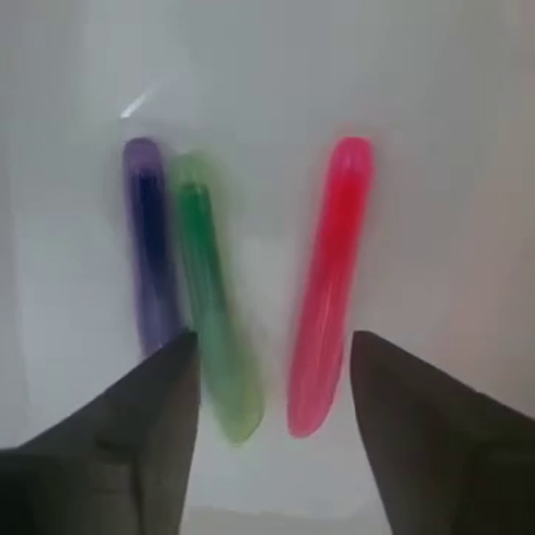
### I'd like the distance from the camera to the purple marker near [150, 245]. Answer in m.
Its depth is about 0.129 m.

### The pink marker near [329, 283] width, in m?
Looks like 0.012 m.

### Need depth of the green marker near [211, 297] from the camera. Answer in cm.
Estimated at 13.5 cm.

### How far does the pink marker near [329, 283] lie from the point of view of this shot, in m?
That's 0.133 m.

